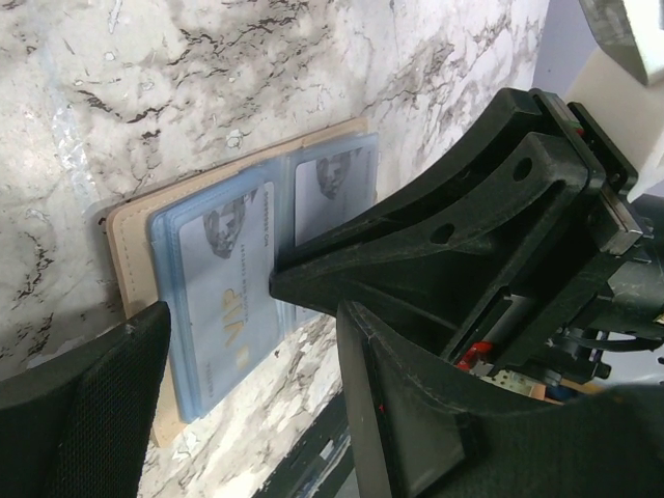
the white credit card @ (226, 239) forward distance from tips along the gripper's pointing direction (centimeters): 3.3
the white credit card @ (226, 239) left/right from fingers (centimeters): left 1.1
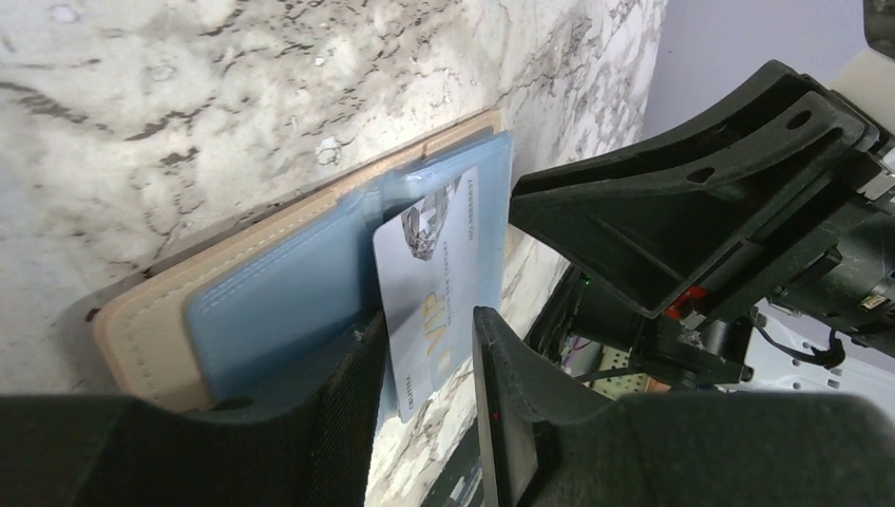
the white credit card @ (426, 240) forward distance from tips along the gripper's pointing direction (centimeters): 1.7
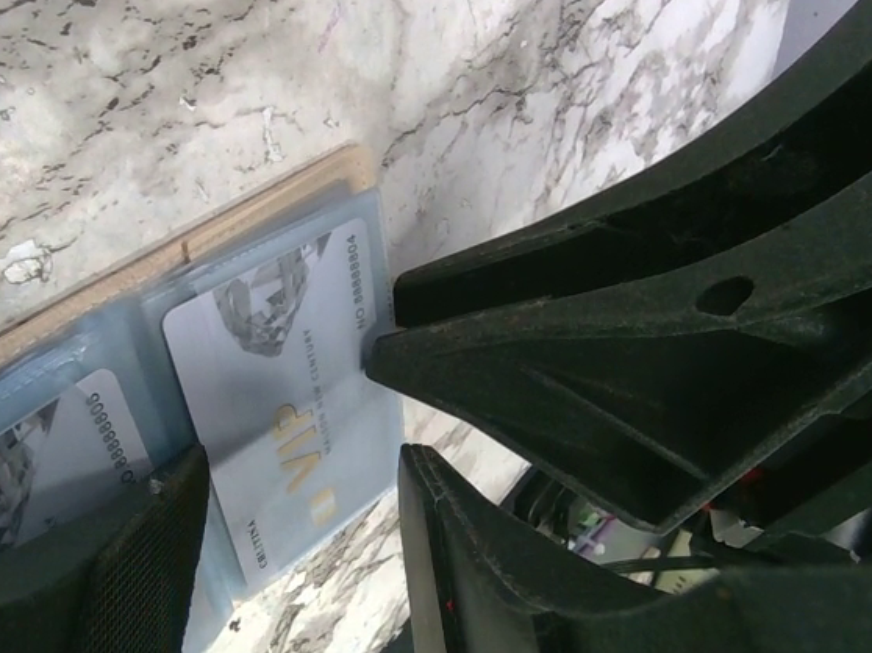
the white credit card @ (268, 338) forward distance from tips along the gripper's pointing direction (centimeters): 2.5
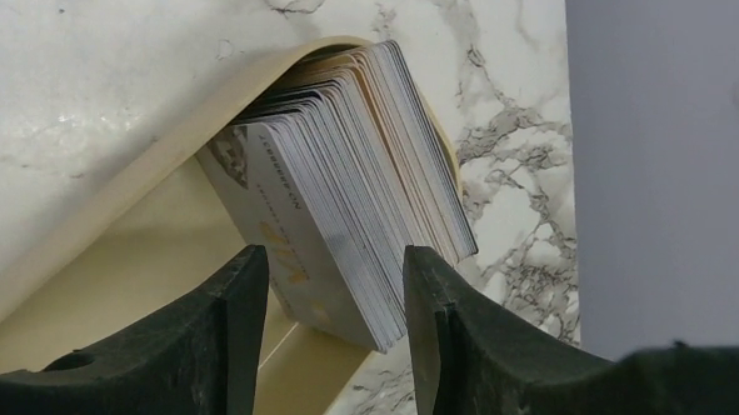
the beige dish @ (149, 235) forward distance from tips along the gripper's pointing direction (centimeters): 2.4
